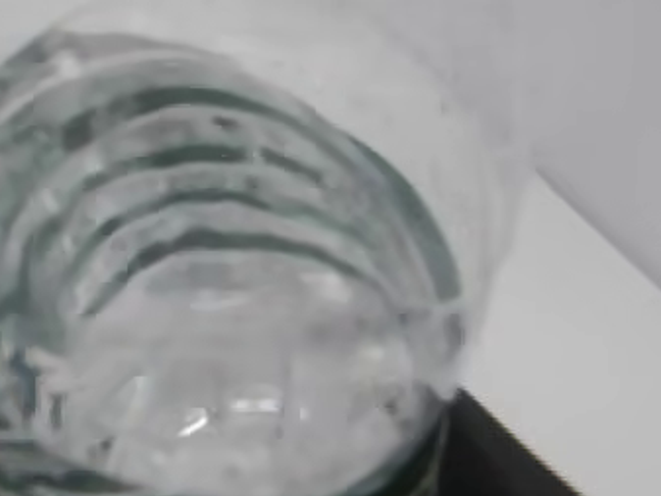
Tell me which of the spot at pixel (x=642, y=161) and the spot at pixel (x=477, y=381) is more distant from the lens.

the spot at pixel (x=642, y=161)

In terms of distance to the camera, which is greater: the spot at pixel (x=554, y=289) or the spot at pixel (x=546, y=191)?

the spot at pixel (x=546, y=191)

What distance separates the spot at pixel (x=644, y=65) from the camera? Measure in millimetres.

390 millimetres

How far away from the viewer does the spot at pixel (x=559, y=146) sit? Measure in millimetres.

416 millimetres

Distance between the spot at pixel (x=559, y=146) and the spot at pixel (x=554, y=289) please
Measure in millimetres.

81 millimetres

